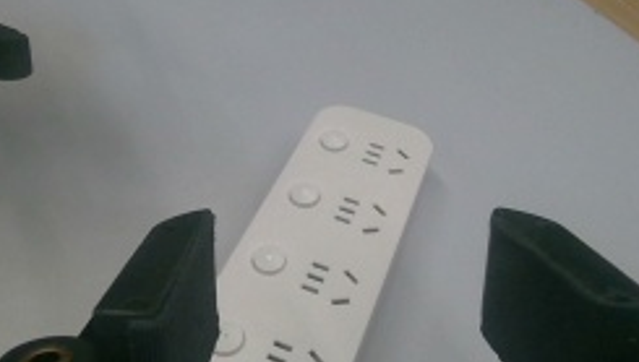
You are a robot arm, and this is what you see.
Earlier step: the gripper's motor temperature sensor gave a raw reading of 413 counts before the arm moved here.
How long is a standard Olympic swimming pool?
50 metres
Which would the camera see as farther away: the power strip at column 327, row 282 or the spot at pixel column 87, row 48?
Of the power strip at column 327, row 282 and the spot at pixel column 87, row 48, the one sitting further away is the spot at pixel column 87, row 48.
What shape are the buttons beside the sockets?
The buttons are round.
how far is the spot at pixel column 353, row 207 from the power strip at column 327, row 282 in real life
The distance separating the power strip at column 327, row 282 and the spot at pixel column 353, row 207 is roughly 46 millimetres.
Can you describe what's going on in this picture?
A white power strip with a row of sockets and round buttons lies on a plain, pale grey surface. Dark gripper fingers reach in from the lower left and lower right. A bit of wood-coloured material shows in the top right corner.
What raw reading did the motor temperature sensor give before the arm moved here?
The sensor gave a raw reading of 413 counts.
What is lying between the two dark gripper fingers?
A white power strip
